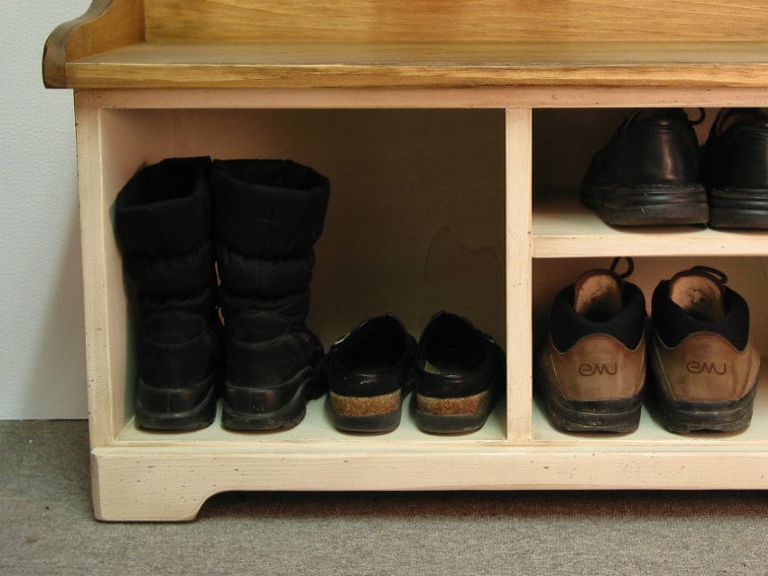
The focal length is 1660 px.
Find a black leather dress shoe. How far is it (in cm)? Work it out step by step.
Location: (648, 172)
Opposite edges: (600, 216), (701, 120)
Span in pixels = sqrt((701 - 600)**2 + (216 - 120)**2) = 139 px
True span ~ 14.0 cm
Depth = focal length * true span / span in pixels = 1660 * 14.0 / 139 = 167.2 cm
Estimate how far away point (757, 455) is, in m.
1.635
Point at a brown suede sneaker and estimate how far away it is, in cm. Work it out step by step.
Location: (596, 354)
Opposite edges: (587, 429), (604, 270)
Span in pixels = sqrt((604 - 587)**2 + (429 - 270)**2) = 160 px
True span ~ 16.0 cm
Depth = focal length * true span / span in pixels = 1660 * 16.0 / 160 = 166.0 cm
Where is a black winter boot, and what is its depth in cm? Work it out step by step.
Location: (172, 292)
Opposite edges: (164, 161), (181, 429)
Span in pixels = sqrt((181 - 164)**2 + (429 - 161)**2) = 269 px
True span ~ 26.6 cm
Depth = focal length * true span / span in pixels = 1660 * 26.6 / 269 = 164.1 cm
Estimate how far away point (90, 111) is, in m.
1.605
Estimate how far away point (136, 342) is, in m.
1.691
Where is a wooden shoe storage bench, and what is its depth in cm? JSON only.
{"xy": [516, 229], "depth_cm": 161.2}
